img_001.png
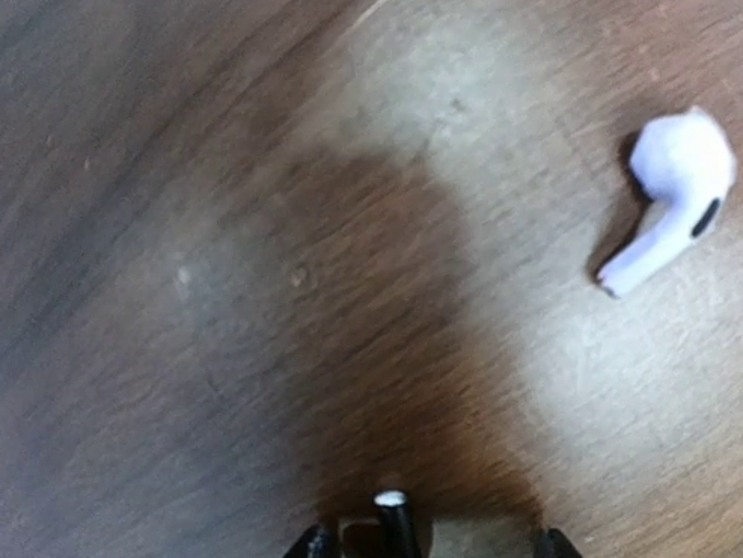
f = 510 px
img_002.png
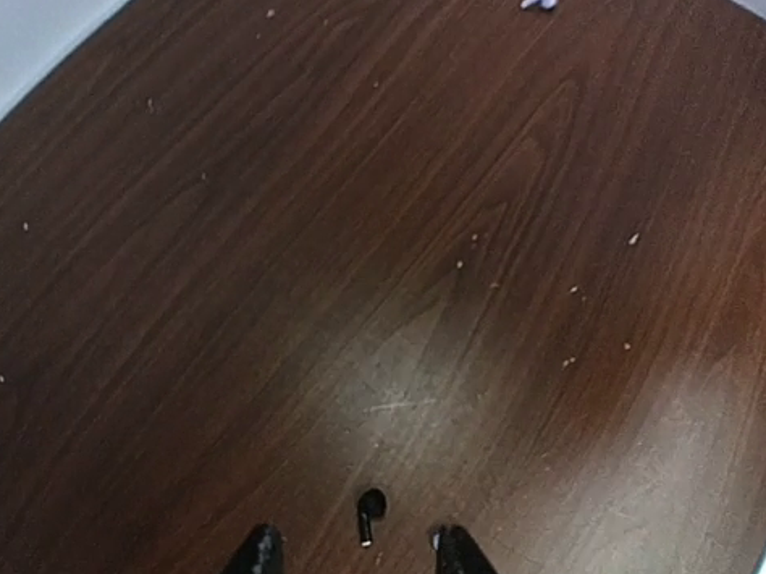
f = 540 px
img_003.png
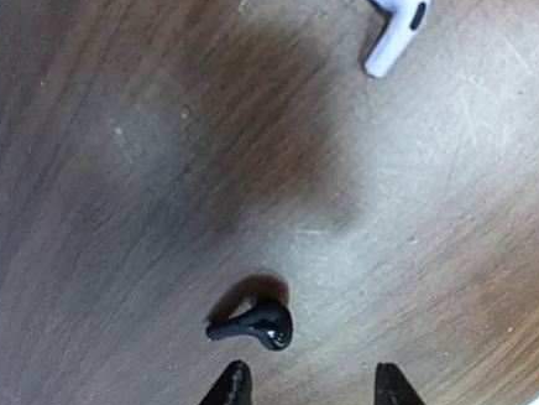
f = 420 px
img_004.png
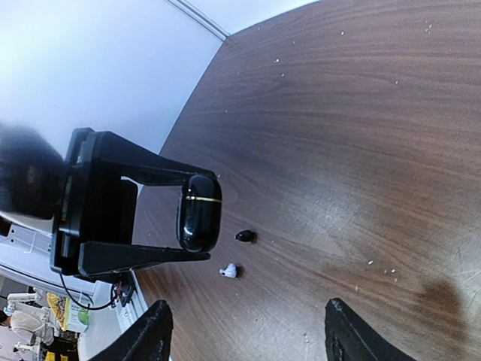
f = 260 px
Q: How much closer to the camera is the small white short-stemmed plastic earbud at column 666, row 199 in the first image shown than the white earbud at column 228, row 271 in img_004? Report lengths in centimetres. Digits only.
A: 21.8
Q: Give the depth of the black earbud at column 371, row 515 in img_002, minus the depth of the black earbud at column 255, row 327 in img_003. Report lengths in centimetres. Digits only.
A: 15.0
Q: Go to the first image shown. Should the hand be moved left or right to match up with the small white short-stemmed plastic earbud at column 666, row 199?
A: right
